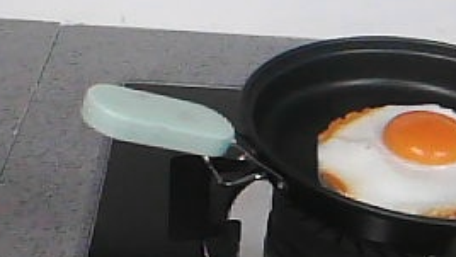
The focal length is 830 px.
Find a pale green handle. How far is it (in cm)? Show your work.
Position in the image: (135, 116)
Endpoints: (84, 105), (234, 138)
Size in the image = √((234 - 84)² + (138 - 105)²) = 154 px
True size ≈ 6.3 cm
Depth = focal length · true size / size in the image = 830 · 6.3 / 154 = 34.0 cm
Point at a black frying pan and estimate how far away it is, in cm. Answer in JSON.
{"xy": [317, 82], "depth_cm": 45.2}
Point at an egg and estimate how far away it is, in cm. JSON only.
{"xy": [422, 159], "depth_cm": 38.0}
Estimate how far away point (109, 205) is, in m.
0.465
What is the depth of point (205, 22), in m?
0.668
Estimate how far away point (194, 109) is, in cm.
34.5
